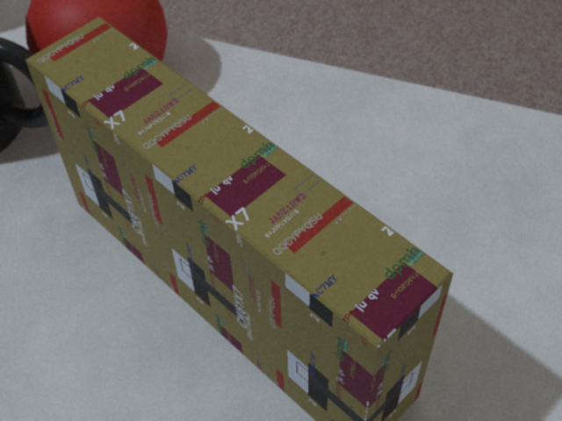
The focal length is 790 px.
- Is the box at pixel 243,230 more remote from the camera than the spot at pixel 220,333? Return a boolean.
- False
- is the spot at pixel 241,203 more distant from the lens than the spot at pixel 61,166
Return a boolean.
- False
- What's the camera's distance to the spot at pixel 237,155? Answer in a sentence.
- Its depth is about 26.6 centimeters.
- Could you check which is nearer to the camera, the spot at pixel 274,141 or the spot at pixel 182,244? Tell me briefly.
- Going with the spot at pixel 182,244.
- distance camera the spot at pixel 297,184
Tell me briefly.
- Around 25.8 centimeters.
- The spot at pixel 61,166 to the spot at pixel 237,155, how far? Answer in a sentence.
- They're about 15.2 centimeters apart.
